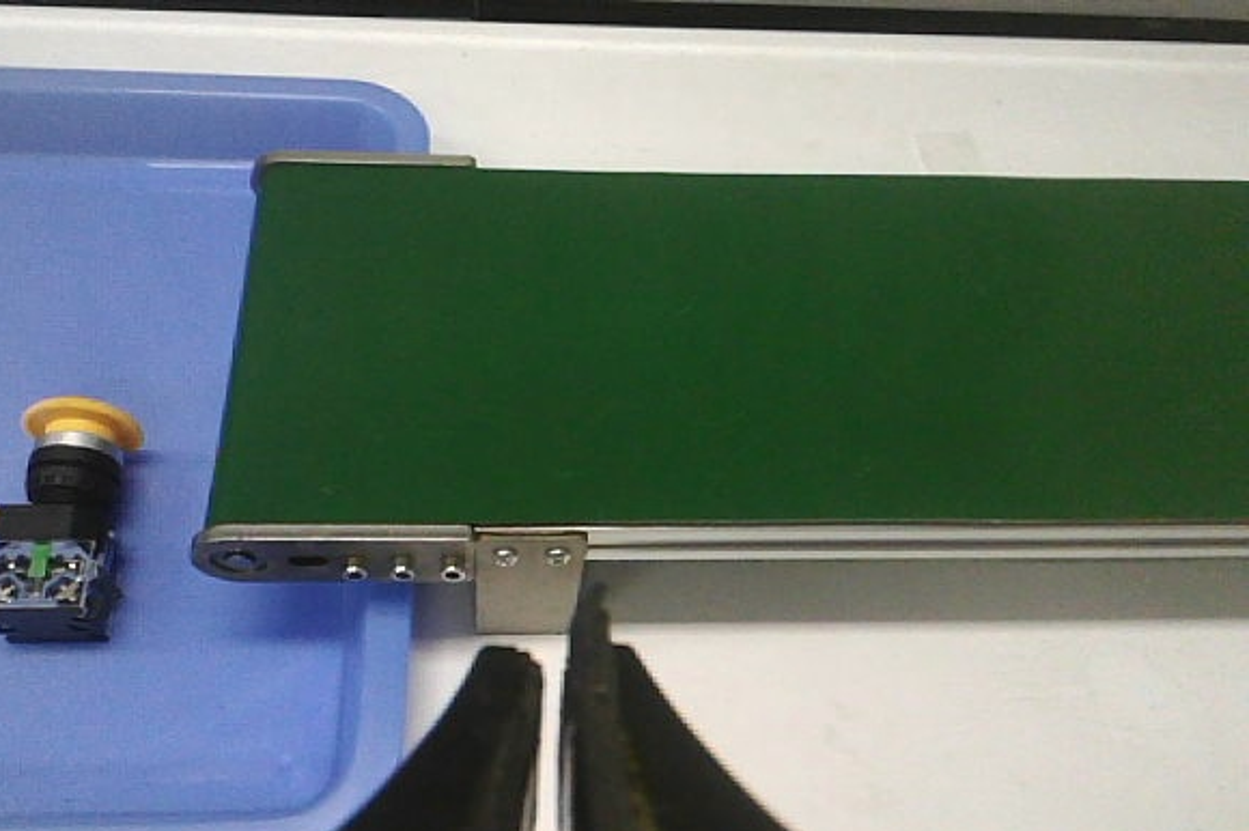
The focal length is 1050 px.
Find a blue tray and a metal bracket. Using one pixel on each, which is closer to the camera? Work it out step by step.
Blue tray: at (59, 214), depth ~ 45.1 cm
Metal bracket: at (528, 571), depth ~ 32.4 cm
Comparison: 32.4 < 45.1
Closer to the camera: metal bracket
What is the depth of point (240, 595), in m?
0.364
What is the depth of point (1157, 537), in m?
0.322
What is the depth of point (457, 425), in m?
0.326
